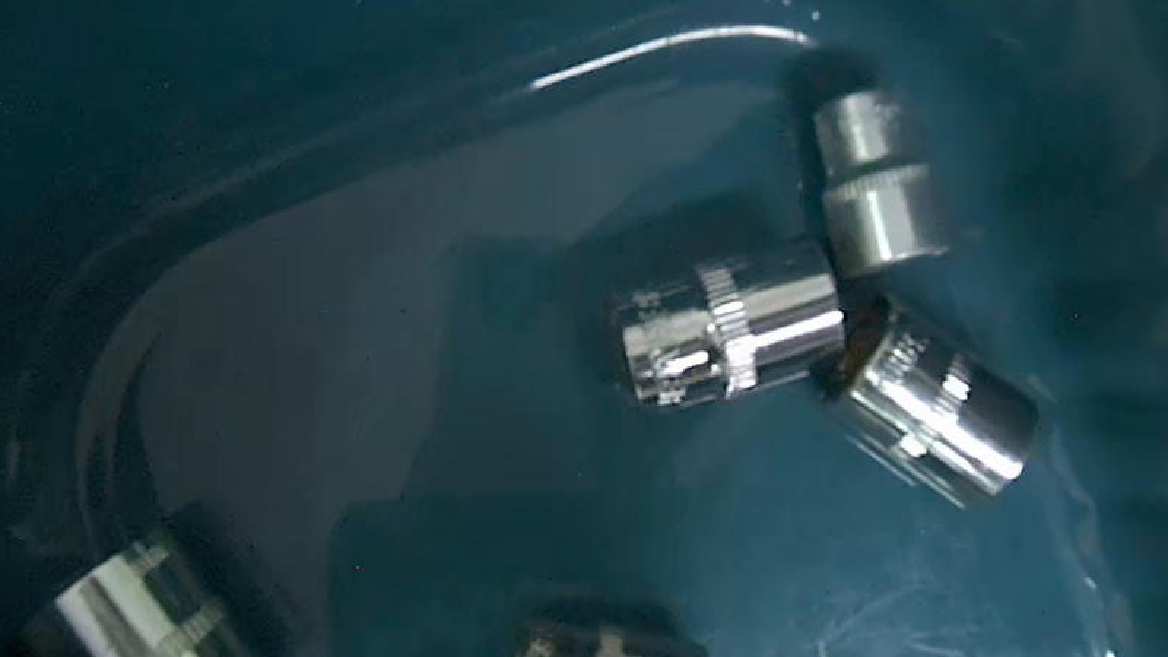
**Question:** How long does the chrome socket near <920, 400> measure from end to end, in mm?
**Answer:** Probably 29 mm.

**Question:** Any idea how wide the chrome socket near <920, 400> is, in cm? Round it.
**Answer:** The chrome socket near <920, 400>: about 2 cm.

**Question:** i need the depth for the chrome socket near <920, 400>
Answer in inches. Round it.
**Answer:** 5 in from the camera.

